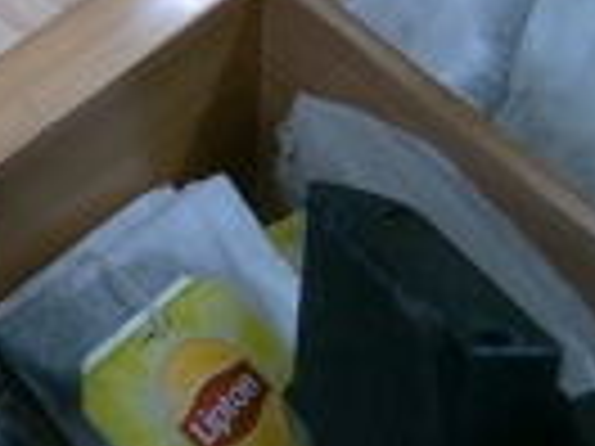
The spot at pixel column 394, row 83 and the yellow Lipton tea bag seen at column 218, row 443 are 4.3 cm apart.
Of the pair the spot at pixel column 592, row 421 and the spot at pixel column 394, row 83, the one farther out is the spot at pixel column 394, row 83.
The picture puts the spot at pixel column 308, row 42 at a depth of 11.8 cm.
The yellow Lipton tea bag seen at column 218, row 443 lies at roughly 9.6 cm from the camera.
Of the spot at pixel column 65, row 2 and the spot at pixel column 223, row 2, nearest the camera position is the spot at pixel column 223, row 2.
